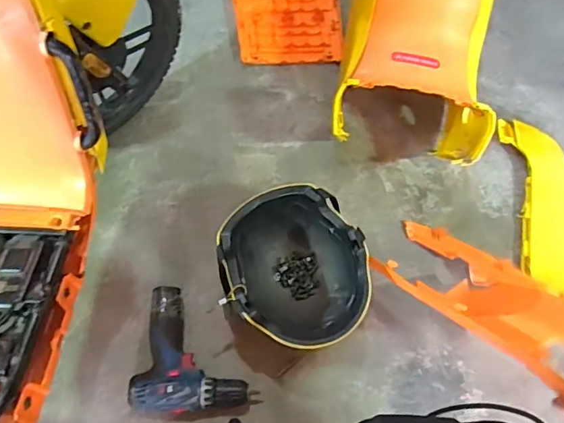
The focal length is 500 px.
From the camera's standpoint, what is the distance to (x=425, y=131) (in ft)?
3.63

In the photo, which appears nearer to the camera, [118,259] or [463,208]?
[118,259]

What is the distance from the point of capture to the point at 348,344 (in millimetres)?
831

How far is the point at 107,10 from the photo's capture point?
2.395 ft

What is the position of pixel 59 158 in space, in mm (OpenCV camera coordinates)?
(-277, -66, 620)

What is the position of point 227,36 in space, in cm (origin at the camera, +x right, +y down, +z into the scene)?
(-13.0, -41.7, 118.2)

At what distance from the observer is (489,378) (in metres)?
0.82

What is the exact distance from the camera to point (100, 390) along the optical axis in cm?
80.1

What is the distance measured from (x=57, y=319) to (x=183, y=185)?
0.39 metres

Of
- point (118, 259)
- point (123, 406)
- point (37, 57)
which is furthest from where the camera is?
point (118, 259)

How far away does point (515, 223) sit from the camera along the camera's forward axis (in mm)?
978

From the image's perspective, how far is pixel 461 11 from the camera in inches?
36.02

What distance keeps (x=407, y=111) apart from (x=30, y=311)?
0.83m

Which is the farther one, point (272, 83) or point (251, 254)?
point (272, 83)

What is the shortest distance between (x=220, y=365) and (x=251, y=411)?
86mm

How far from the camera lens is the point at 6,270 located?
63.9 cm

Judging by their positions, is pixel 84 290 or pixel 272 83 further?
pixel 272 83

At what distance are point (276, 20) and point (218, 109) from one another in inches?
11.70

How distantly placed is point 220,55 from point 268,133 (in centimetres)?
23.9

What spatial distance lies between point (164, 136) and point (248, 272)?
15.34 inches

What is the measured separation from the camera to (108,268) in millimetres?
896

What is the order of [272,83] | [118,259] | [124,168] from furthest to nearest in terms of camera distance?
[272,83], [124,168], [118,259]

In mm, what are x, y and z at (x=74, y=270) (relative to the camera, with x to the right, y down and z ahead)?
(-285, 80, 685)
